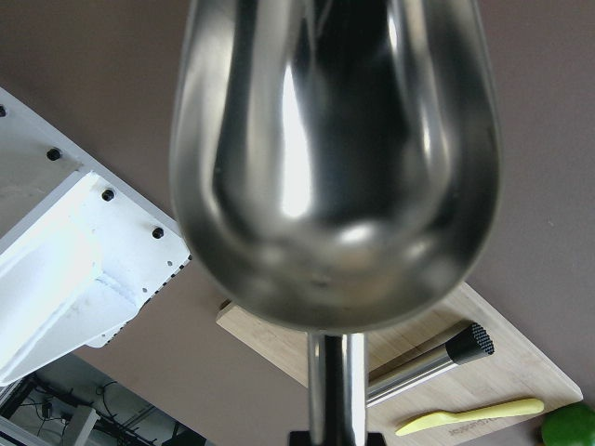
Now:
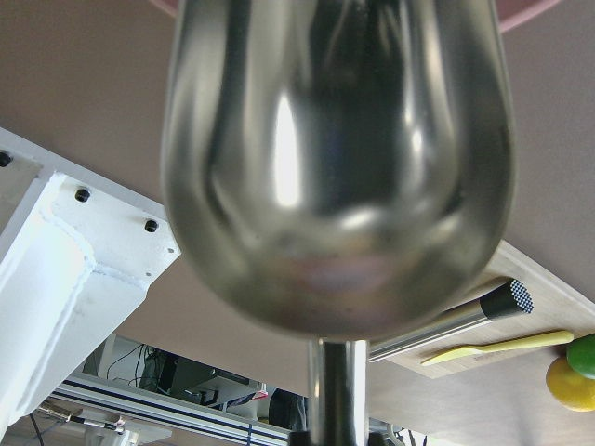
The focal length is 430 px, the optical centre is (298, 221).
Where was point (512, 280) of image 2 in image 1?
[474, 324]
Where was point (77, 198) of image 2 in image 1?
[103, 196]
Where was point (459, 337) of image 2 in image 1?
[431, 398]
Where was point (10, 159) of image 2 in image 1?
[60, 155]
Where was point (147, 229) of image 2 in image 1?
[154, 235]
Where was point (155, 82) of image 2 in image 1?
hidden
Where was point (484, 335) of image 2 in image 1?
[456, 399]
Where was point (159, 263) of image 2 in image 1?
[157, 278]
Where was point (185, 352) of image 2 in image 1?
[161, 401]
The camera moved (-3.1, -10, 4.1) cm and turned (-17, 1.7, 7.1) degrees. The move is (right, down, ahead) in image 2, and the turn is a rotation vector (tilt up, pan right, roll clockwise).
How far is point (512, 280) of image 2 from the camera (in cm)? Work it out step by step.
Same point in image 1: (474, 324)
Lens distortion: small
Corrected for the turn = (474, 324) rotated by (17, -1.7, -7.1) degrees = (459, 173)
Disparity in y = 173 - 280 = -107 px
Pixels from centre = 173 - 221 = -48 px
Depth = (focal length * move down - pixels from centre * move ahead) / disparity = (430 * (-10) - (-48) * 4.1) / (-107) = (-4300 - (-196.8)) / (-107) = -4103.2 / (-107) = 38.3 cm
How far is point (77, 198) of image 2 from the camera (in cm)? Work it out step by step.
Same point in image 1: (103, 196)
Lens distortion: small
Corrected for the turn = (103, 196) rotated by (17, -1.7, -7.1) degrees = (66, 89)
Disparity in y = 89 - 198 = -109 px
Pixels from centre = 89 - 221 = -132 px
Depth = (focal length * move down - pixels from centre * move ahead) / disparity = (430 * (-10) - (-132) * 4.1) / (-109) = (-4300 - (-541.2)) / (-109) = -3758.8 / (-109) = 34.5 cm
